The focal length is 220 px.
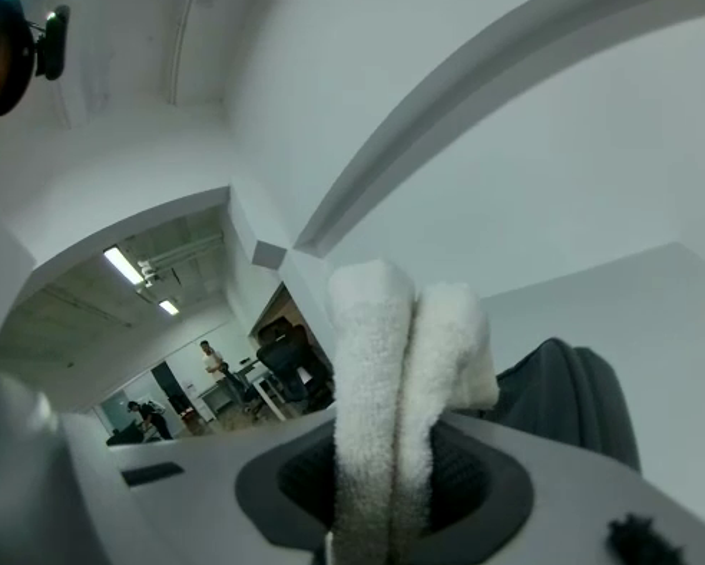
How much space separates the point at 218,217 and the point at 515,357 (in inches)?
144.77

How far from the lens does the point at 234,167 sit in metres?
1.451

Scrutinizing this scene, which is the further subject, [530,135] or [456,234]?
[456,234]

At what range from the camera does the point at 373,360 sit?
7.5 cm

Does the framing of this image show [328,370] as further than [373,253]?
Yes

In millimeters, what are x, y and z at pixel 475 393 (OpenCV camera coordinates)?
(63, 58, 92)

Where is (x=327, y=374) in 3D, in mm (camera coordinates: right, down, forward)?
(-287, 977, 2193)

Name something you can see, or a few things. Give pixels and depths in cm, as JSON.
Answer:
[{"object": "backpack", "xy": [575, 399], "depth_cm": 8.8}, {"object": "cloth", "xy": [387, 420], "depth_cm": 6.7}]

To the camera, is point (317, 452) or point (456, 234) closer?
point (317, 452)

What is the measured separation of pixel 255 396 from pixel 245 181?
3.390 metres

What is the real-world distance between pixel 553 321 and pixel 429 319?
50.1 centimetres

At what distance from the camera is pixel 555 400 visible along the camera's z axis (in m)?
0.098

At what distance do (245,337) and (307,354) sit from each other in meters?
3.907

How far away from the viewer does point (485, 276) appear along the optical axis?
71.4 cm

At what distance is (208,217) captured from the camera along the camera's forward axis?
9.749 ft

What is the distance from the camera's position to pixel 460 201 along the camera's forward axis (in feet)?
2.245

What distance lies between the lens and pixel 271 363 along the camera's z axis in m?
1.836

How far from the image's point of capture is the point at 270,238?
1.404 meters
